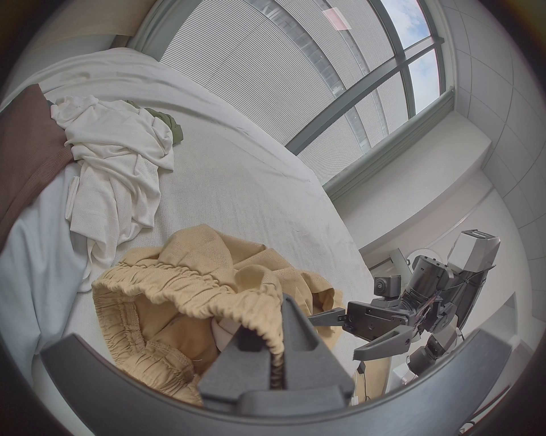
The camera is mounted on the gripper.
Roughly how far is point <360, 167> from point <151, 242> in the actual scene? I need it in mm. 1970 millimetres.
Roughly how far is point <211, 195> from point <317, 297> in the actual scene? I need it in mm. 274 millimetres.
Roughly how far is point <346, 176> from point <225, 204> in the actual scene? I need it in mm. 1742 millimetres.
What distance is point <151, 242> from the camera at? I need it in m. 0.148 metres.
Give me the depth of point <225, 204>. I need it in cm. 28.3 centimetres.
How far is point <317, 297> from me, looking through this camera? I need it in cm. 23.8 centimetres.
